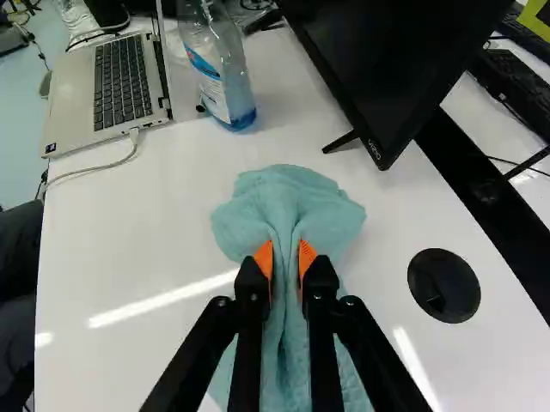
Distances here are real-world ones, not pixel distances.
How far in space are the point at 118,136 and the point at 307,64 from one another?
1.272ft

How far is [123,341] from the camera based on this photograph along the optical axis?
236 mm

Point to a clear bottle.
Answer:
(219, 72)

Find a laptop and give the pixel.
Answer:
(107,90)

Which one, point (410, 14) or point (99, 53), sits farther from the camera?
point (99, 53)

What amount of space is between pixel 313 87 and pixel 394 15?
0.232m

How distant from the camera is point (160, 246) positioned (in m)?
0.280

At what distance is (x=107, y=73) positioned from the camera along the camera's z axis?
40.6 cm

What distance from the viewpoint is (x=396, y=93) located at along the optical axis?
212 millimetres

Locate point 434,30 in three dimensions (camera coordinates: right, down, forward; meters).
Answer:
(0.118, -0.144, 0.155)

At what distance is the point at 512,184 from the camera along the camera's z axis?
1.003ft

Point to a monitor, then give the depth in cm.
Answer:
(387, 60), 20.8 cm

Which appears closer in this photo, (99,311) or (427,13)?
(427,13)

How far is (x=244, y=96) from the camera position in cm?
30.8

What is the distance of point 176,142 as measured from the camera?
1.150 ft

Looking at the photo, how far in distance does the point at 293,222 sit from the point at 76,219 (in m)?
0.334

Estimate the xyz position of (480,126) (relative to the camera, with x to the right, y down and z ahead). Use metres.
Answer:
(0.344, -0.153, 0.351)

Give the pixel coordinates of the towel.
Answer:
(292,202)

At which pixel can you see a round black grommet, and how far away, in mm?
(444, 286), 254 mm

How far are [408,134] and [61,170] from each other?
0.514m

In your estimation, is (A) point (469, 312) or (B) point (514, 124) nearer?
(A) point (469, 312)

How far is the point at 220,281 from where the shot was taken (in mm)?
262
